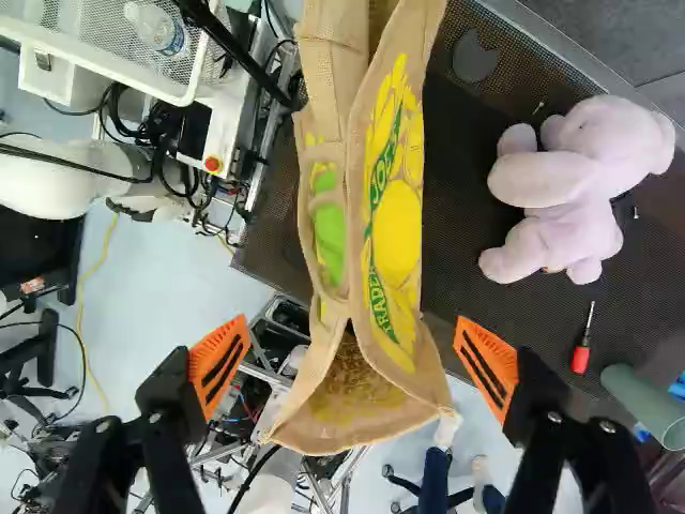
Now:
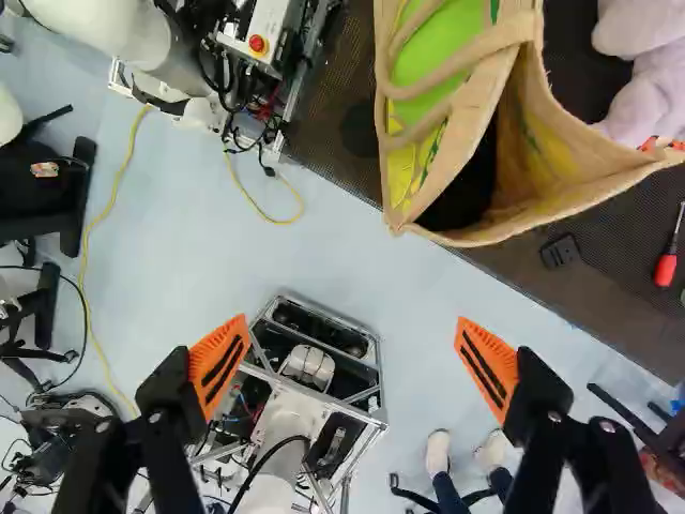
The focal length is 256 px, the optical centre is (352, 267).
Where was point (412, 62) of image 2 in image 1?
[323, 225]
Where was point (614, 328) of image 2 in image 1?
hidden
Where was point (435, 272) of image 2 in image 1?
hidden
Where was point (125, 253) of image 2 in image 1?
[118, 300]
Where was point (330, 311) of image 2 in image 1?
hidden
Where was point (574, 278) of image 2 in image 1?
hidden
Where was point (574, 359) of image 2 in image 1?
hidden
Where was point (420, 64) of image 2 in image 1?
[328, 230]
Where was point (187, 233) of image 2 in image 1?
[174, 282]
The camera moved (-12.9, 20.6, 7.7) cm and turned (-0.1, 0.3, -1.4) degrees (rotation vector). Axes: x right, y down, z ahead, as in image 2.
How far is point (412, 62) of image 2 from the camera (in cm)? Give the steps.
In image 1: (323, 225)
Lens distortion: small
Without the rotation = (323, 225) rotated by (0.1, -0.3, 1.4) degrees = (323, 224)
Shift in y = 224 - 62 = 162 px
Pixels from centre = 224 - 267 = -43 px
Depth = (focal length * move down - pixels from centre * move ahead) / shift = (256 * 20.6 - (-43) * 7.7) / 162 = (5273.6 - (-331.1)) / 162 = 5604.7 / 162 = 34.6 cm
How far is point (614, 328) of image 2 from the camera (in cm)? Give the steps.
In image 1: hidden, so can't triangulate
Depth ≈ 54.8 cm
